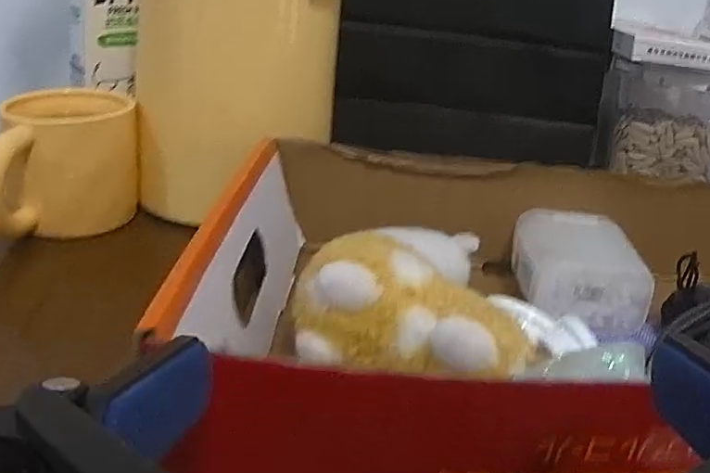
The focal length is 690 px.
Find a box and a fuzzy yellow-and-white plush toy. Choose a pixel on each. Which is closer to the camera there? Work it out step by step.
Box: pixel (289, 444), depth: about 18.8 cm
Fuzzy yellow-and-white plush toy: pixel (382, 298), depth: about 26.0 cm
Comparison: 18.8 < 26.0
Closer: box
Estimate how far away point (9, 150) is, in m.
0.339
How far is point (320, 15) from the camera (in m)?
0.427
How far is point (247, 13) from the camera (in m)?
0.401
